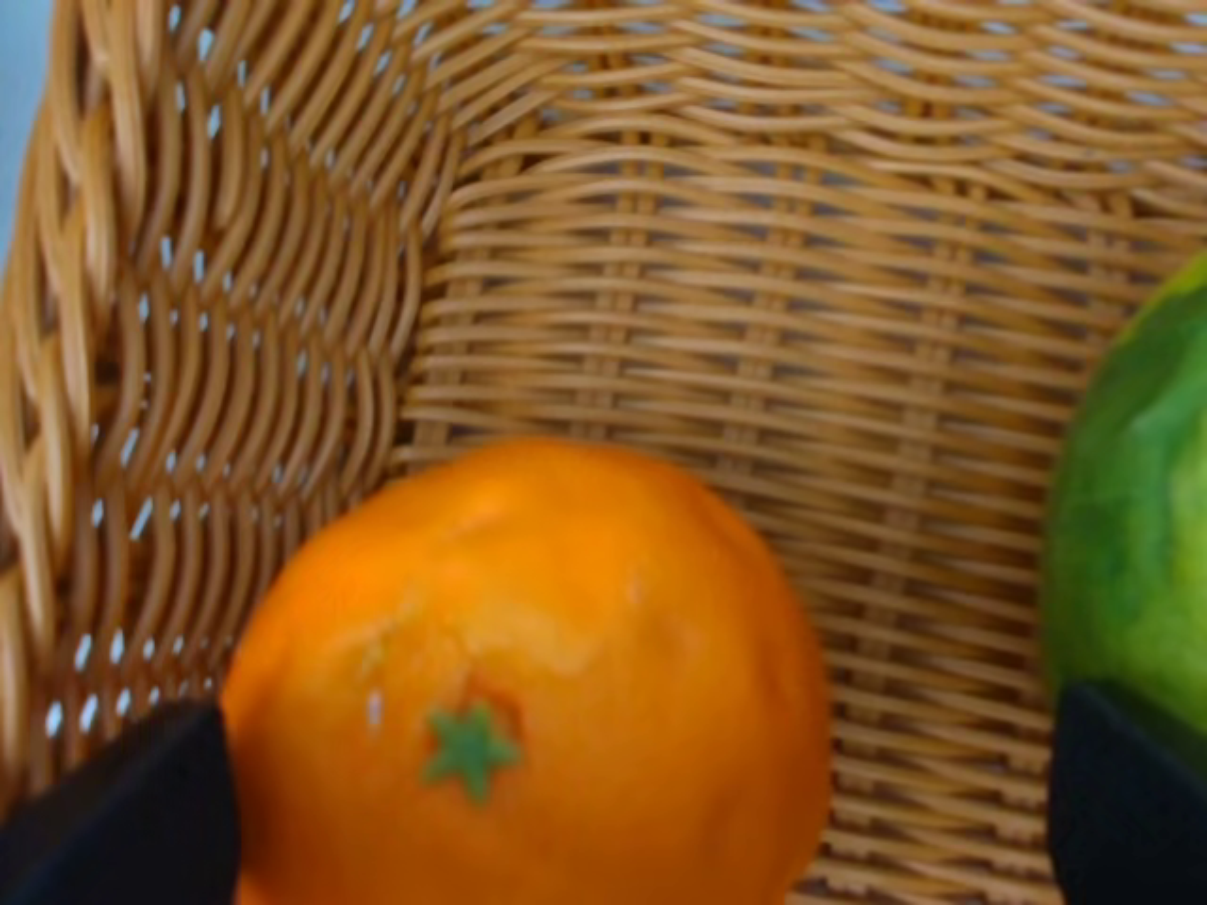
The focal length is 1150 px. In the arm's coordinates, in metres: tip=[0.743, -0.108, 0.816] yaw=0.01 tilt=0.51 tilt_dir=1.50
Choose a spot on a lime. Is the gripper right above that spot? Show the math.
Lime: pixel (1132, 549)
Going straight down, the gripper lands at: (624, 729)
Gap right in the picture ≈ 0.066 m
Gap up in the picture ≈ 0.020 m
Picture right, in the arm's axes = (cos(yaw), sin(yaw)) = (cos(0.01), sin(0.01)) = (1.000, 0.010)
Picture up, in the arm's axes = (-sin(yaw), cos(yaw)) = (-0.010, 1.000)
Move = gap right × picture right + gap up × picture up = 0.066 × (1.000, 0.010) + 0.020 × (-0.010, 1.000) = (0.066, 0.021) m
Target = tip + move = (0.743, -0.108) + (0.066, 0.021) = (0.809, -0.087) m
Length of the move = √(0.066² + 0.021²) = 0.069 m
Lined up (within 0.02 m)? 0.069 ≥ 0.02, so no
